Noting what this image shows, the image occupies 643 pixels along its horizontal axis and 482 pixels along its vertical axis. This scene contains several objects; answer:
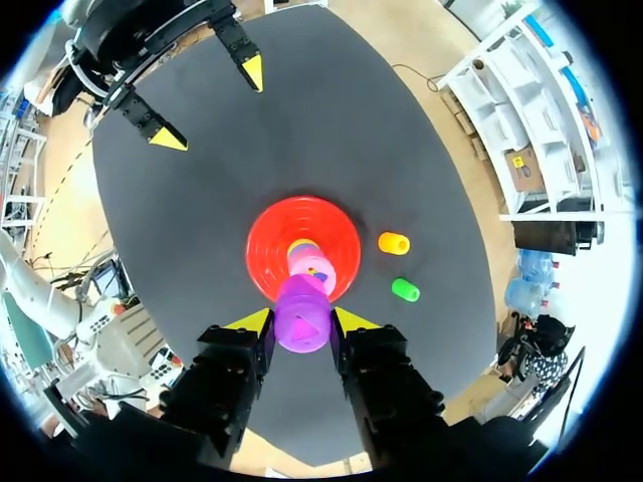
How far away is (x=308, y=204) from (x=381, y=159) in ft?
0.48

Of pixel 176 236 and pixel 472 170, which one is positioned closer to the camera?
pixel 176 236

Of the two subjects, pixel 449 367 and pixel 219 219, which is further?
pixel 449 367

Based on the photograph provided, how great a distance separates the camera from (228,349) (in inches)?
2.55

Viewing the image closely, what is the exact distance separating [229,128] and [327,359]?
0.44 metres

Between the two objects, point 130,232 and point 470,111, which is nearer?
point 130,232

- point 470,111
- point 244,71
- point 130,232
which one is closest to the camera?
point 244,71

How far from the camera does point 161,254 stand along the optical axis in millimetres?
305

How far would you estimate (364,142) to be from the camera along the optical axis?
320mm

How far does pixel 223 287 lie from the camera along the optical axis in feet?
1.04

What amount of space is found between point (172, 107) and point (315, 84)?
0.28 m

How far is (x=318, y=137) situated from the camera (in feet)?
1.03

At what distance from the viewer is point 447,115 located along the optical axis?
3.478 feet

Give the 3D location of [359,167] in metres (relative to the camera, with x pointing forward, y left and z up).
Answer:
(0.322, -0.079, 0.108)

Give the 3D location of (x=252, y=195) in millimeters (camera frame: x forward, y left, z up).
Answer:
(313, 87, 60)

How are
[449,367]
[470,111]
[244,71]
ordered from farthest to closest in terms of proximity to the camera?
[470,111]
[449,367]
[244,71]

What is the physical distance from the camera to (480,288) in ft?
1.15

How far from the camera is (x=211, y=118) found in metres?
0.30

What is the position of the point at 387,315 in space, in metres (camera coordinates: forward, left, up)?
(0.337, -0.136, -0.143)

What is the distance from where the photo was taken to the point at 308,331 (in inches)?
3.47

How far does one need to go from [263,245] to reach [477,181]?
1513mm

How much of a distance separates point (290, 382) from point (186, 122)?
0.52 metres

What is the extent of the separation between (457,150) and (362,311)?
1.35 metres
